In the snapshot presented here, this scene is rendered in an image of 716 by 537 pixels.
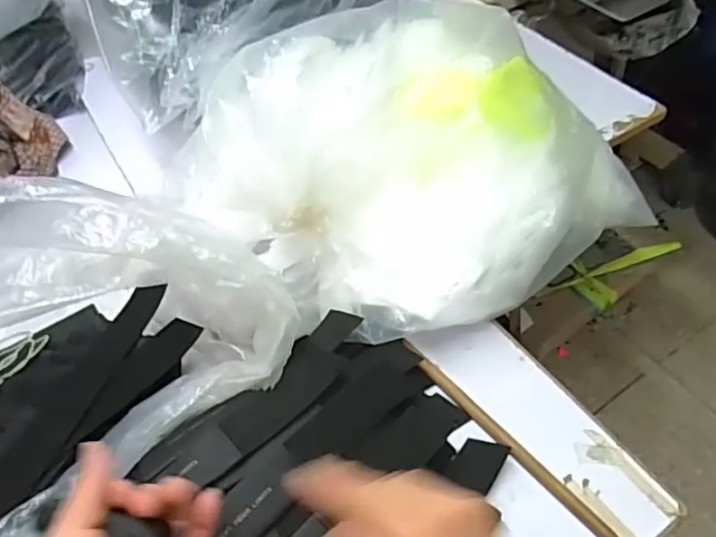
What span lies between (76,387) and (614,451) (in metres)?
0.47

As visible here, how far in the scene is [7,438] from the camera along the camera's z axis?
0.53 metres

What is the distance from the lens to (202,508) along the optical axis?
390mm

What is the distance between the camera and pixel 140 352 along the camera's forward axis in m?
0.56

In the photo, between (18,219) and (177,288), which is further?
(177,288)

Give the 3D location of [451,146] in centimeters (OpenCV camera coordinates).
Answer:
(8.5, -11.0, 52.8)

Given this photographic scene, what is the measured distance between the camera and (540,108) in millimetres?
562

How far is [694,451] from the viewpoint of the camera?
114.2 cm

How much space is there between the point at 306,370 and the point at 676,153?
141.6 cm

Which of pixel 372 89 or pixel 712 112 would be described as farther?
pixel 712 112

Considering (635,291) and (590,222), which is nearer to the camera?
(590,222)

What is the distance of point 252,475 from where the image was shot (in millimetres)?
440

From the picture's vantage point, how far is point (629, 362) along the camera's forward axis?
1314mm

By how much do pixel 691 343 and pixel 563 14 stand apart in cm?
83.6

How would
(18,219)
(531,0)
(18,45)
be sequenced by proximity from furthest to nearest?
(531,0) > (18,45) > (18,219)

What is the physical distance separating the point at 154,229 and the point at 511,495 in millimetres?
346

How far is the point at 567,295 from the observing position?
1.38m

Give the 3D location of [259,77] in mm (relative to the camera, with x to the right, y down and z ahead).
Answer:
(-90, -175, 550)

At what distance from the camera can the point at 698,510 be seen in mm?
1109

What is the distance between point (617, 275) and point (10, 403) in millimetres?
1255

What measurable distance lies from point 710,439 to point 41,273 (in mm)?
1238

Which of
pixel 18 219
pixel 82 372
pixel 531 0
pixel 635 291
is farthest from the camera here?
pixel 635 291

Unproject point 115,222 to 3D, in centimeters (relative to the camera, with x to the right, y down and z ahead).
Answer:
(-16.8, -3.2, 42.2)
